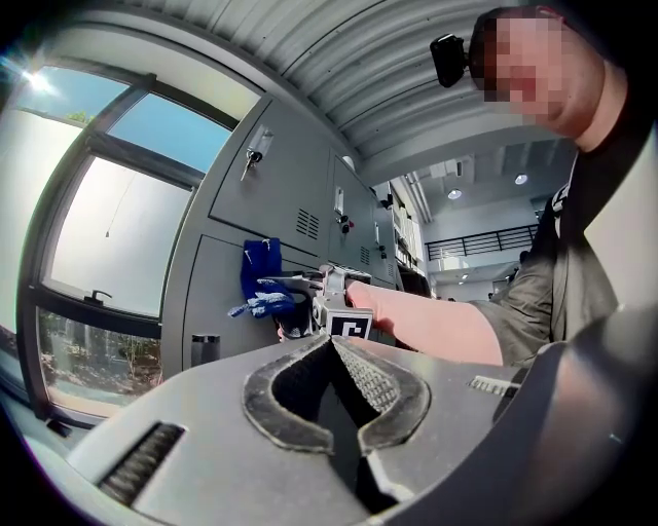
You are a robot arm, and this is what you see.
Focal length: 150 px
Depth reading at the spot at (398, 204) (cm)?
425.3 cm
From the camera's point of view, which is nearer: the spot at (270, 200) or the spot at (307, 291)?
the spot at (307, 291)
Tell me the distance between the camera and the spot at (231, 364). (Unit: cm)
6.8 cm
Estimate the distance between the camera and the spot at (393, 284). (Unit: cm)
79.9 cm
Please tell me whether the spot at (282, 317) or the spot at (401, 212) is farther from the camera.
the spot at (401, 212)
